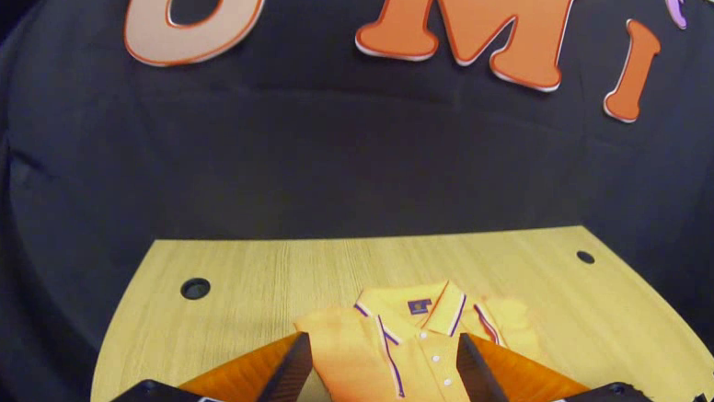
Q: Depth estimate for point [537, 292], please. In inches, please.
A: Looks like 17.0 in.
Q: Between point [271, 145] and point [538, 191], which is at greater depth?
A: It's point [538, 191].
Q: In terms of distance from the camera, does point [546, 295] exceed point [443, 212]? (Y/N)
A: N
